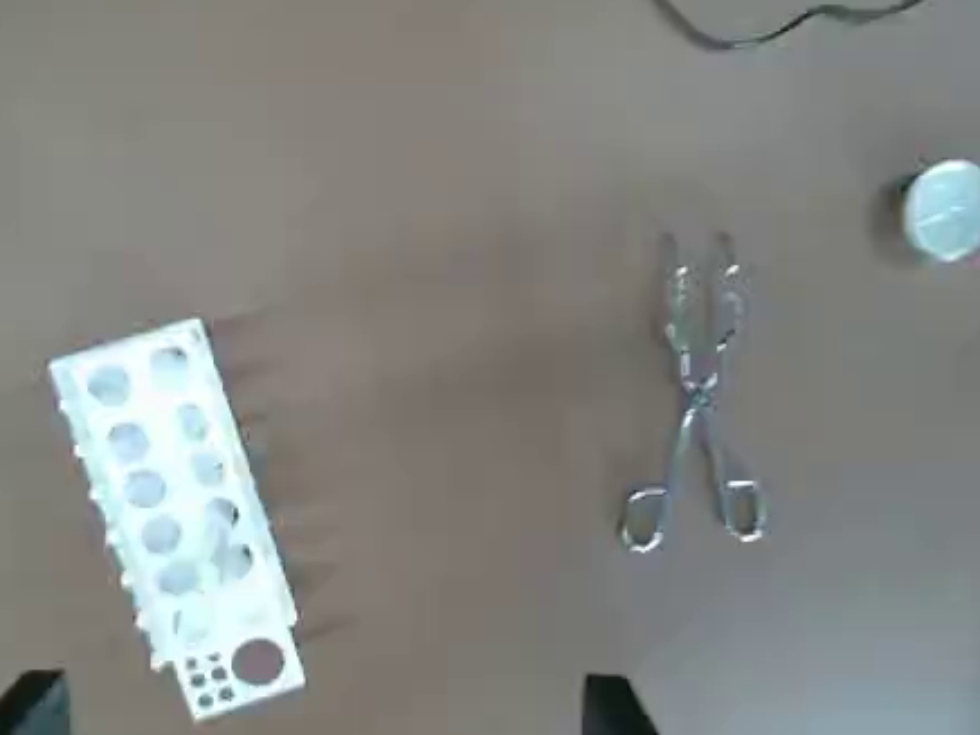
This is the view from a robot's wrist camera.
- Estimate how far the white plastic tube rack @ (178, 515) sits to the left or right of the gripper tips.
- About 11.1 centimetres to the left, I think.
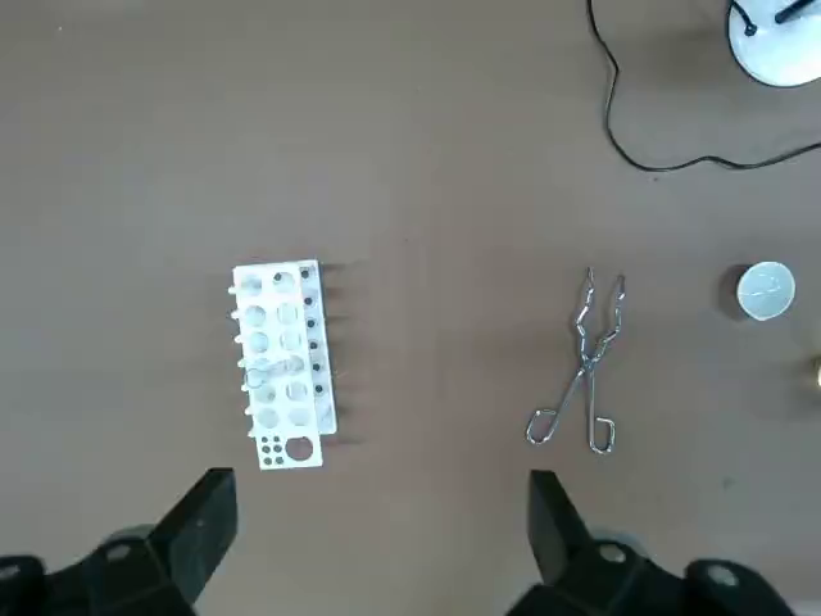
- Estimate how far the test tube rack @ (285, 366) sits to the left or right of the gripper tips.
- About 13.3 centimetres to the left, I think.
